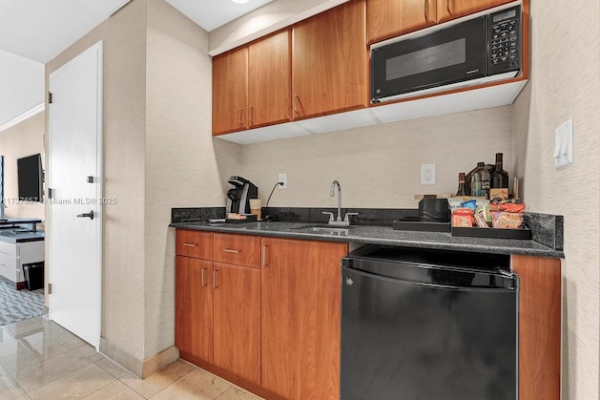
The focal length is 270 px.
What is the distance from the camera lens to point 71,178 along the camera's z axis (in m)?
2.21

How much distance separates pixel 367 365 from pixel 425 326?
31 cm

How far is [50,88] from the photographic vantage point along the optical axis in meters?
2.44

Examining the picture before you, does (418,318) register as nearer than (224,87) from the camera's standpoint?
Yes

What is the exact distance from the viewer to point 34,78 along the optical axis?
317 centimetres

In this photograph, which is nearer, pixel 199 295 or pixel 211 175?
pixel 199 295

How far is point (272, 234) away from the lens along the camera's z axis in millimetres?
1403

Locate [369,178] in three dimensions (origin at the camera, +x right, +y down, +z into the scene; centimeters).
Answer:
(47, -14, 187)

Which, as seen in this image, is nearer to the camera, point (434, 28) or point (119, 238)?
point (434, 28)

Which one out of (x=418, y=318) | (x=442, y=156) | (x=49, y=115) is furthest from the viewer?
(x=49, y=115)

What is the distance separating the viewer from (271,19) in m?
1.78

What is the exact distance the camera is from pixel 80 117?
2131mm

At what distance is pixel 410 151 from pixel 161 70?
5.57ft

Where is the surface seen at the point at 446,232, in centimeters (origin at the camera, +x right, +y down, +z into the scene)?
(71, 16, 133)

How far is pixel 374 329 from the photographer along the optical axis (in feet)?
3.55

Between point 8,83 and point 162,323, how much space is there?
12.1 ft

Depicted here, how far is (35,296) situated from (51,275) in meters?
1.17

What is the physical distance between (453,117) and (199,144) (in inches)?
67.7

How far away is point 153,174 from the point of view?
175 centimetres

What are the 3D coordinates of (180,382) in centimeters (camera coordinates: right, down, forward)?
(-72, 110, 164)

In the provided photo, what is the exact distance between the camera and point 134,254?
1.75m

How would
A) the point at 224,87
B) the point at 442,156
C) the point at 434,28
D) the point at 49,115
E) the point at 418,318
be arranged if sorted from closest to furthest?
the point at 418,318 < the point at 434,28 < the point at 442,156 < the point at 224,87 < the point at 49,115

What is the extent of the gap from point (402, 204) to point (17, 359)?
2.78 m
